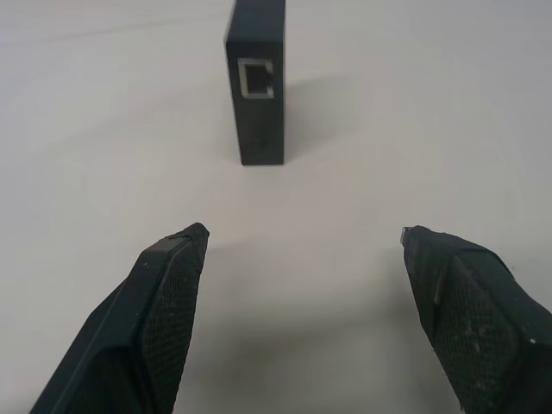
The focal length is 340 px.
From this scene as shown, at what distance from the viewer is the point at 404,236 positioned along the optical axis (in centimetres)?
9.9

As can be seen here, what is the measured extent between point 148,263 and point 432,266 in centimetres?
6.5

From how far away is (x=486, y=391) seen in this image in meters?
0.06

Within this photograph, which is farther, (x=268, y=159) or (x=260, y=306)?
(x=268, y=159)

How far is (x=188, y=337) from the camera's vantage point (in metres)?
0.08

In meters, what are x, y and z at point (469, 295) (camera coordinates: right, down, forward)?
(0.038, 0.017, 0.067)

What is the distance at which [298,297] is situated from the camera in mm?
111

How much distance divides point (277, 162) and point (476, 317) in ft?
0.36

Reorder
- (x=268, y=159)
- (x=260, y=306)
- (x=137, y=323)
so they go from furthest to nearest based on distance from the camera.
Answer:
(x=268, y=159), (x=260, y=306), (x=137, y=323)

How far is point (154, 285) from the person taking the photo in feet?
0.22

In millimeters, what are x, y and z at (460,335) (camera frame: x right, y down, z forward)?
(38, 26, 69)

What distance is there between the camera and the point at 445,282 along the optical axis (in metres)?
0.07

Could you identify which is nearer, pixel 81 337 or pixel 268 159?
pixel 81 337

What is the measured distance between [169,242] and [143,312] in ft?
0.08

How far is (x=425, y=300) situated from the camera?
0.08 meters

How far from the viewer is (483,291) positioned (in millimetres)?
63

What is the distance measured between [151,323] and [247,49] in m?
0.09

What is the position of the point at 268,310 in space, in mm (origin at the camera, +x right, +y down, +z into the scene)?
(-2, 32, 108)

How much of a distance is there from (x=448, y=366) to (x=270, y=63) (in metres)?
0.10

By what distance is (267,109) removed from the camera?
134 mm

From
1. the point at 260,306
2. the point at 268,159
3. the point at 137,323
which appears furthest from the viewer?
the point at 268,159

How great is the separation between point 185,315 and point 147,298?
2.0 cm
